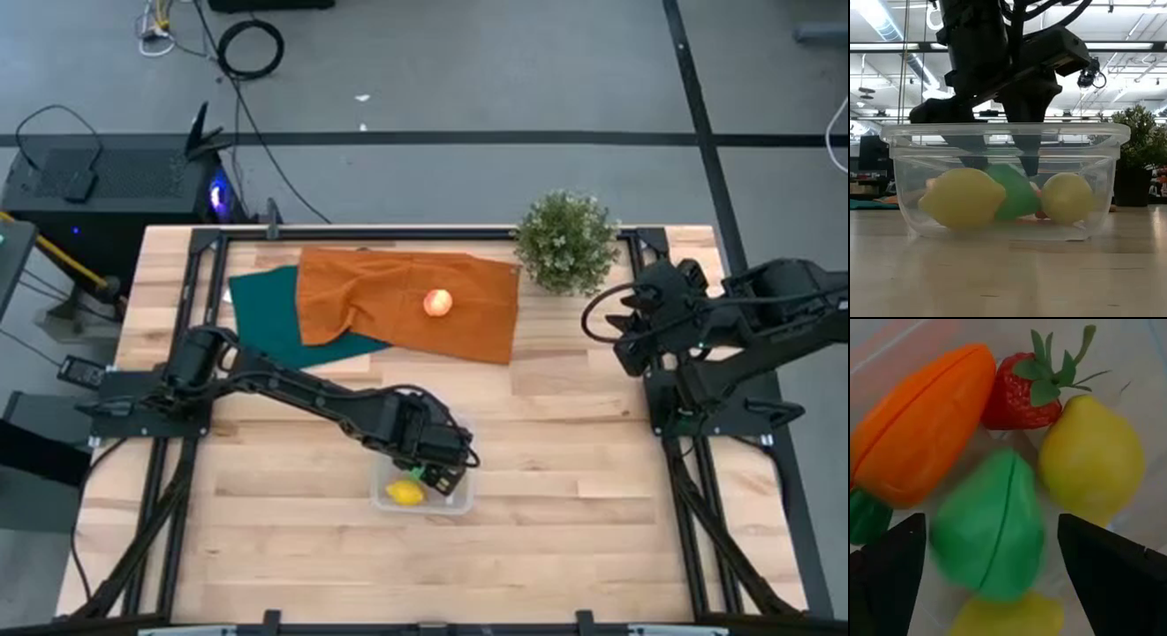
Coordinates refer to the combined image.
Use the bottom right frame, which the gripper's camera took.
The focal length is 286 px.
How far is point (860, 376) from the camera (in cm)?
12.8
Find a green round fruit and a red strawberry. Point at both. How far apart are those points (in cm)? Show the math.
Green round fruit: pixel (987, 535), depth ≈ 10.0 cm
Red strawberry: pixel (1023, 393), depth ≈ 10.9 cm
Offset across the image ≈ 5.4 cm
Depth offset = 10.9 - 10.0 = 0.9 cm
Straight-line distance = sqrt(offset across the image^2 + depth offset^2) = sqrt(5.4^2 + 0.9^2) = 5.5 cm
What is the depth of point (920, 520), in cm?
10.0
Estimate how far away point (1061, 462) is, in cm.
11.4
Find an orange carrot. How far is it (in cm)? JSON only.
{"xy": [917, 428], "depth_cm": 9.9}
